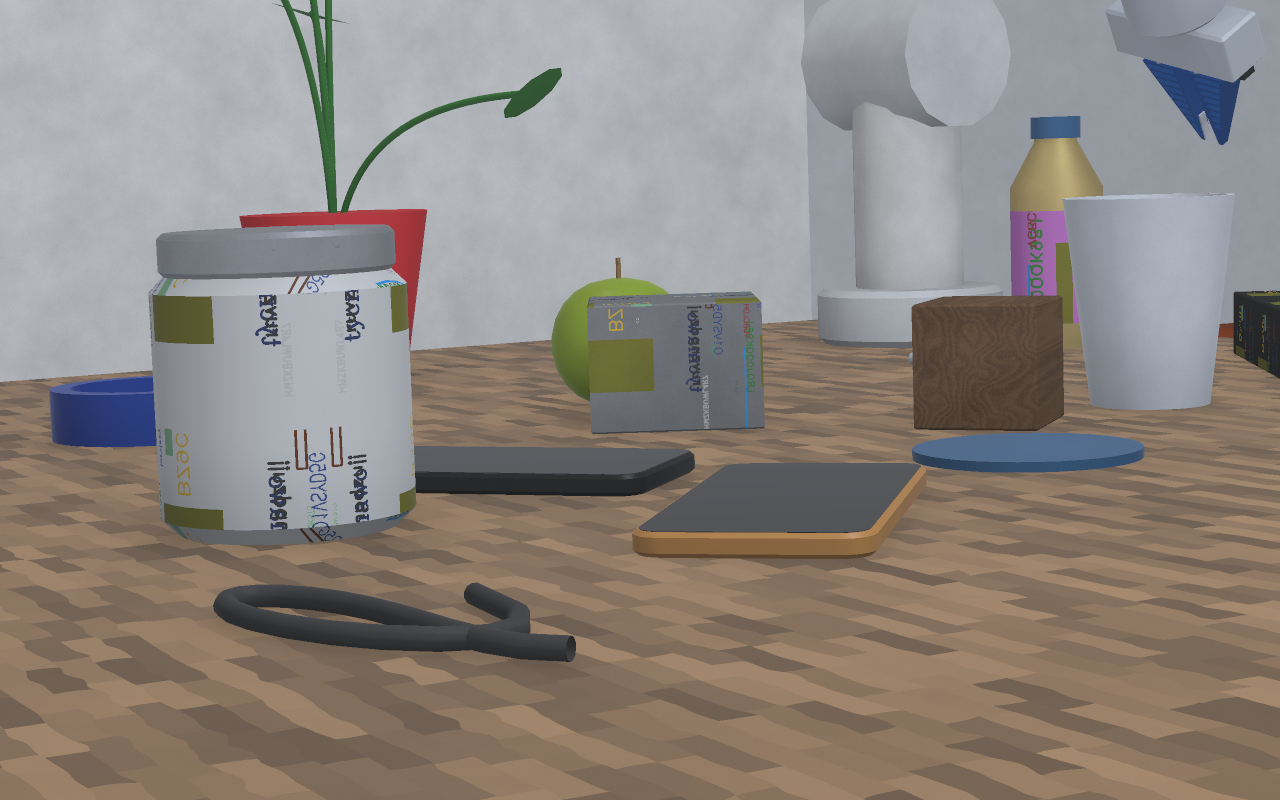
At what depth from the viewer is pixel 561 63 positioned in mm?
1738

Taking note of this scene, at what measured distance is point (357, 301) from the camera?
773 millimetres

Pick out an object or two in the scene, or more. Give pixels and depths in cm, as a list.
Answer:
- phone (547, 470): 87.5 cm
- box (675, 362): 104.9 cm

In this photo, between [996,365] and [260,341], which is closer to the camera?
[260,341]

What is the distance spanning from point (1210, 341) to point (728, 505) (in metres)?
0.390

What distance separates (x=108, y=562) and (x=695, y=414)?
0.362 meters

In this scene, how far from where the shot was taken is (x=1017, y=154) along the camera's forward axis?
4.656 metres

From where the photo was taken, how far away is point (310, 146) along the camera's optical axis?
164.5 cm

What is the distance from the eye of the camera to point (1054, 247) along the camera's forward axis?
4.598 feet

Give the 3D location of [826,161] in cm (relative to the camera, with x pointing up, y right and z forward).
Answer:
(46.5, 36.4, 455.1)

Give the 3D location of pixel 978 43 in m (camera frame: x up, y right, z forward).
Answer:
(0.222, 0.211, 1.455)

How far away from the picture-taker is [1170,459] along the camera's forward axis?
0.909m

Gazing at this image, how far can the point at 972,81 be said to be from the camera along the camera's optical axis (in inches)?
57.25

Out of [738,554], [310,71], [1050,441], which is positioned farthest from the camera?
[310,71]

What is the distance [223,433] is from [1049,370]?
413mm

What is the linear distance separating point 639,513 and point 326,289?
137 millimetres

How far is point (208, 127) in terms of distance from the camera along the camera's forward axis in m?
1.607

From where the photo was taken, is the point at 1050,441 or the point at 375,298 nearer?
the point at 375,298
